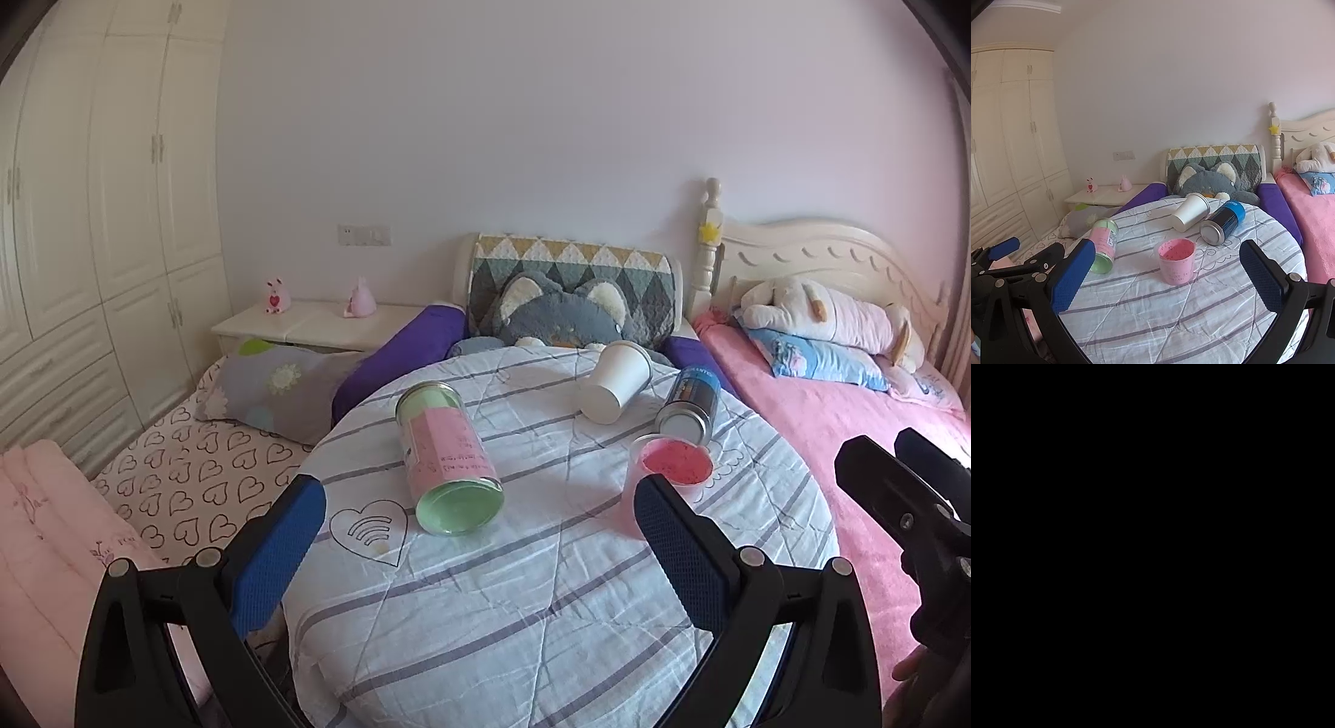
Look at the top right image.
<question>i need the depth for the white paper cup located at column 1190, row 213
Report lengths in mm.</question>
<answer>411 mm.</answer>
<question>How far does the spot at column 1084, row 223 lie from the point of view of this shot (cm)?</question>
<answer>124.3 cm.</answer>
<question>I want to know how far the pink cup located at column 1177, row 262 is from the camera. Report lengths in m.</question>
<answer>0.236 m.</answer>
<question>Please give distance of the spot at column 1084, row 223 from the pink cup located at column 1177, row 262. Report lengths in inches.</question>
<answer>46.2 in.</answer>
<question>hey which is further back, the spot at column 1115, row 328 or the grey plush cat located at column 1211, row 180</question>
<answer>The grey plush cat located at column 1211, row 180.</answer>
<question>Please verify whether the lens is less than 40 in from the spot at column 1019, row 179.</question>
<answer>Nope.</answer>
